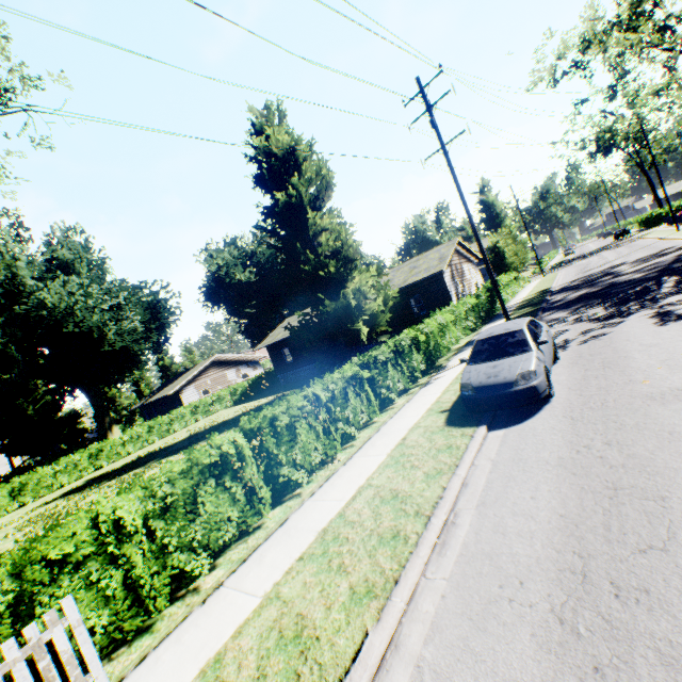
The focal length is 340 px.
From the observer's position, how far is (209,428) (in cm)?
2486

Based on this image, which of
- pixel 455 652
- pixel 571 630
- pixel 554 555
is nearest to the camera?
pixel 571 630

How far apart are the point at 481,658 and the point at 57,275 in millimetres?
49862

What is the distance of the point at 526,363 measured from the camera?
7777 millimetres

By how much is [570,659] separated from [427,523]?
2.29m

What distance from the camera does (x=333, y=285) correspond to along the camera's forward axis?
79.8ft

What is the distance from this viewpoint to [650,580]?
319 centimetres

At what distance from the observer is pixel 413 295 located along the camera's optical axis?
25750 mm

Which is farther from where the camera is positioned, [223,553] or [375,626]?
[223,553]

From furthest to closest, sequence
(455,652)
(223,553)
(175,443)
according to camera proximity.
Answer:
(175,443)
(223,553)
(455,652)

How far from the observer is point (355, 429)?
1030 centimetres

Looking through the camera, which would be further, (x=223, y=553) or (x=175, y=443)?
(x=175, y=443)

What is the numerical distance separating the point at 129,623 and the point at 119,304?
35.5 meters

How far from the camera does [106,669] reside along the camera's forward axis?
4805 millimetres

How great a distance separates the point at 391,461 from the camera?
756 centimetres

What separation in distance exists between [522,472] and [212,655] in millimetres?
5045

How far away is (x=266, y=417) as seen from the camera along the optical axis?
26.2ft

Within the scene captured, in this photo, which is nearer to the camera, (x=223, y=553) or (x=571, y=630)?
(x=571, y=630)

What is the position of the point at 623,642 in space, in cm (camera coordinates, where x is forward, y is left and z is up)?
(281, -233, -248)

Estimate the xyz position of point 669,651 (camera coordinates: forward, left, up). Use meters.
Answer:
(2.63, -2.54, -2.40)

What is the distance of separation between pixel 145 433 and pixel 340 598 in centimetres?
3010

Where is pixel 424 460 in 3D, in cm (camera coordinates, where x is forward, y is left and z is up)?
(701, -172, -247)

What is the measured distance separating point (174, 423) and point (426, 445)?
1153 inches
